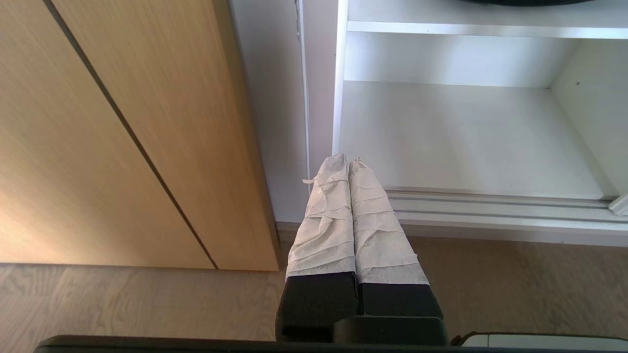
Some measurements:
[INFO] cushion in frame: No.
